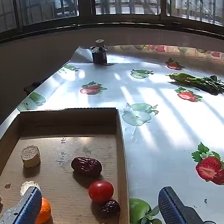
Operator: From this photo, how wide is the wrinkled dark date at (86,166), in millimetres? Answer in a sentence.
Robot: The real-world width of the wrinkled dark date at (86,166) is close to 30 mm.
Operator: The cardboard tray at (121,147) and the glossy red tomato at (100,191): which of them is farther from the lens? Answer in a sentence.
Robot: Of the cardboard tray at (121,147) and the glossy red tomato at (100,191), the one with the larger depth is the cardboard tray.
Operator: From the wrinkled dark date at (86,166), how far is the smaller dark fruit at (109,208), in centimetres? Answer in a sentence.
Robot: Between the wrinkled dark date at (86,166) and the smaller dark fruit at (109,208), the distance is 7.0 cm.
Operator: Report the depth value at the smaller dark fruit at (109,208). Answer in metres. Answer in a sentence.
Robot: The smaller dark fruit at (109,208) is at a depth of 0.207 m.
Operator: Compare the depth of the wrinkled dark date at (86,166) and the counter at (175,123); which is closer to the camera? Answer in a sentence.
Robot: In the comparison between the wrinkled dark date at (86,166) and the counter at (175,123), the closer to the camera is the wrinkled dark date.
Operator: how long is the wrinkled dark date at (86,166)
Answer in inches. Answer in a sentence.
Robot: The longest measurement of the wrinkled dark date at (86,166) is around 1.8 in.
